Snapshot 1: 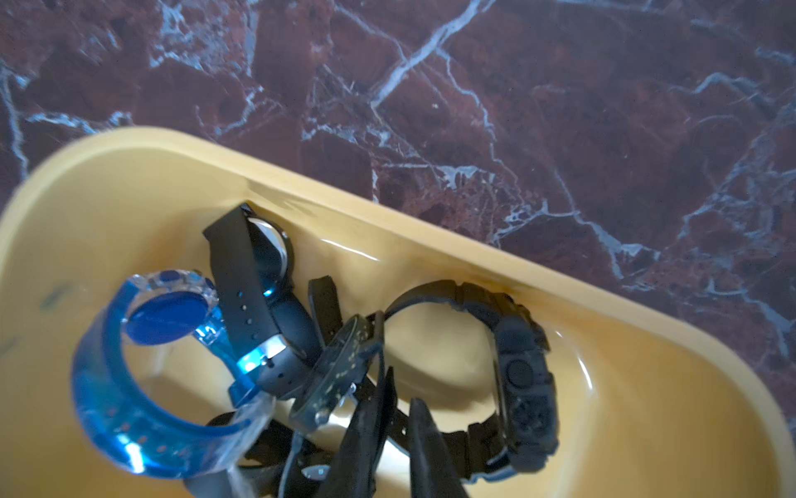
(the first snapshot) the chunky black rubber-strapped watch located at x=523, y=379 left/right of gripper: right
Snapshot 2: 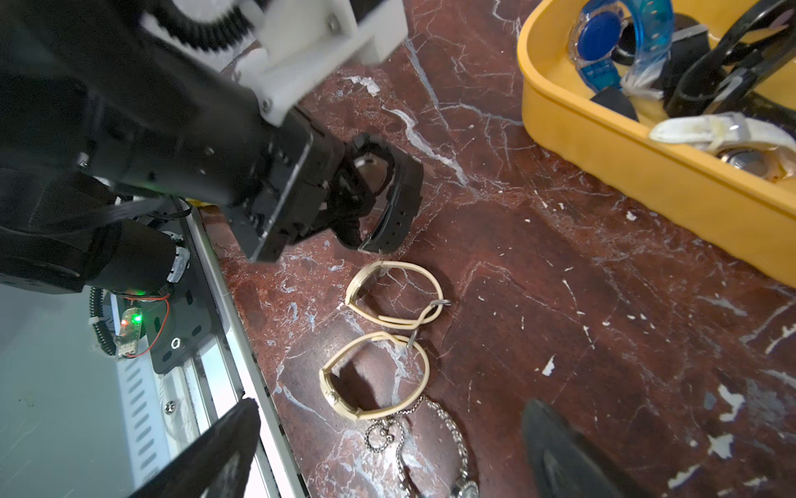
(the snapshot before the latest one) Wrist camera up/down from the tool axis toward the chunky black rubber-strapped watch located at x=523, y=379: up
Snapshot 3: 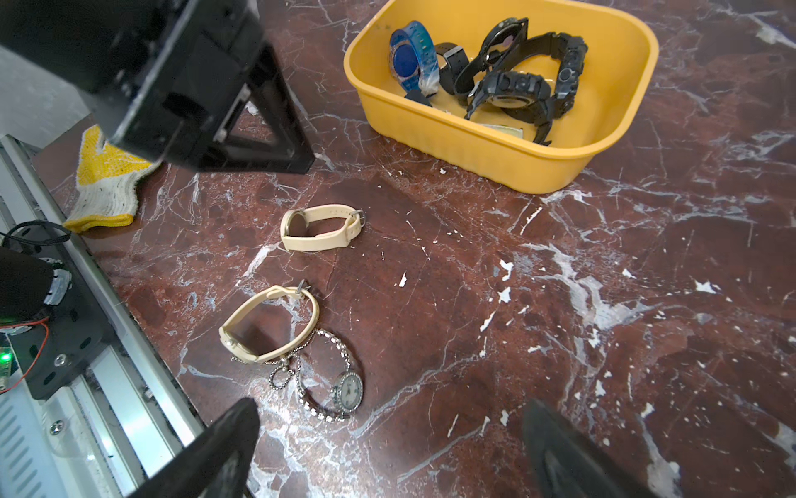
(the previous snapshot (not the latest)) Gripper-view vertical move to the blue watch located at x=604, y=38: up
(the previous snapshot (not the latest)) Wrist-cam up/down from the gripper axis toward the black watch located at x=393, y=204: up
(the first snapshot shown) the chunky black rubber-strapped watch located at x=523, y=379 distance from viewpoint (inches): 4
